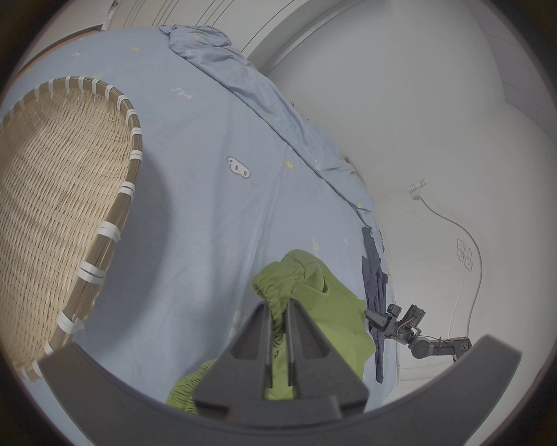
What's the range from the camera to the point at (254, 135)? roughly 34.5 centimetres
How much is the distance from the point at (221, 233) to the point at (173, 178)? roughly 9.8 centimetres
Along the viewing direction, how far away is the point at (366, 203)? roughly 76.8 centimetres
